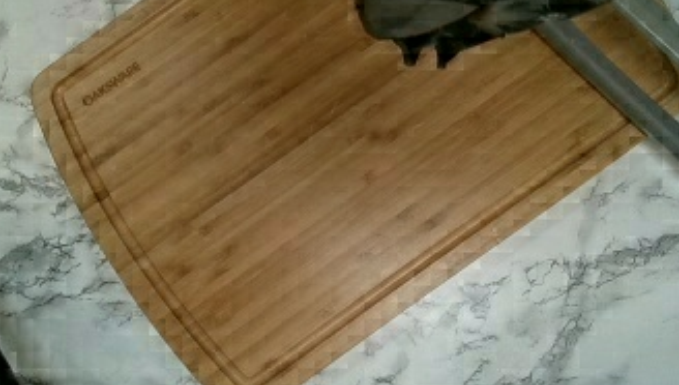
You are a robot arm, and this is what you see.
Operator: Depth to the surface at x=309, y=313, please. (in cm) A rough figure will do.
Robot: 44 cm
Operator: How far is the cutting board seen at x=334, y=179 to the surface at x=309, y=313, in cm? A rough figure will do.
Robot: 9 cm
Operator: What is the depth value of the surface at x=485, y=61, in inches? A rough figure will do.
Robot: 18 in
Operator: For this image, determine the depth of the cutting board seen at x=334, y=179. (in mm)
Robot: 448 mm
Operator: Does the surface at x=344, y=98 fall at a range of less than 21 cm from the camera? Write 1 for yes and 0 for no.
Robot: 0
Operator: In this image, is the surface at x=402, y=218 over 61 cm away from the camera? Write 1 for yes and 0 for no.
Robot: 0
